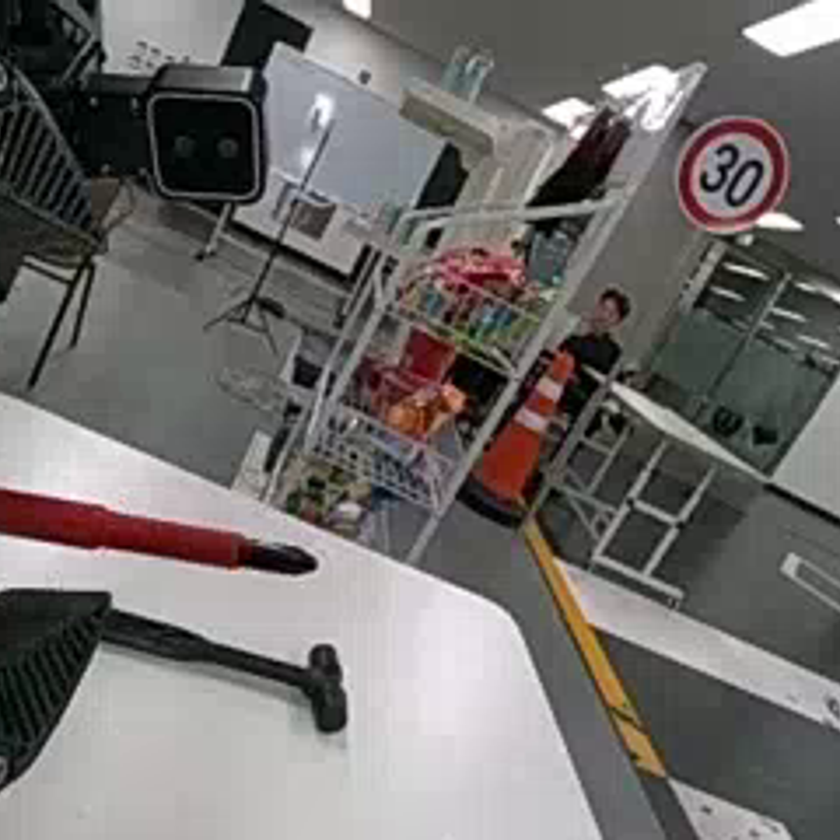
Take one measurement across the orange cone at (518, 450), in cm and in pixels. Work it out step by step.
Physical size ≈ 82.8 cm
Endpoints: (486, 516), (567, 354)
Apparent size = sqrt((567 - 486)^2 + (516 - 354)^2) = 181 px
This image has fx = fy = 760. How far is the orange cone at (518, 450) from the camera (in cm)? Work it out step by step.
Distance = focal length * physical size / apparent size = 760 * 82.8 / 181 = 347.7 cm
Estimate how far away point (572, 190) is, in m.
1.246
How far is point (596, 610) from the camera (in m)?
2.976
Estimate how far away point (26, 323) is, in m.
3.118
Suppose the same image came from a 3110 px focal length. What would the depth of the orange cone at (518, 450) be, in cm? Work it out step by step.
Distance = focal length * physical size / apparent size = 3110 * 82.8 / 181 = 1422.7 cm
